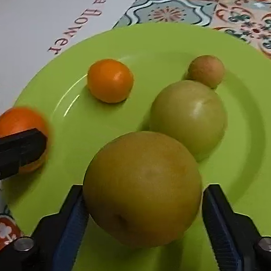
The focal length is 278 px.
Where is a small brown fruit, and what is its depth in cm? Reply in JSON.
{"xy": [205, 70], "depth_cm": 19.9}
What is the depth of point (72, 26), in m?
0.302
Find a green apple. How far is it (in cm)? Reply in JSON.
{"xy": [189, 119], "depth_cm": 15.3}
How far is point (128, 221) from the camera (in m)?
0.088
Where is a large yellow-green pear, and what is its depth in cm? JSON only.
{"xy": [141, 189], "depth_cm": 8.7}
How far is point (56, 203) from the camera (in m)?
0.159
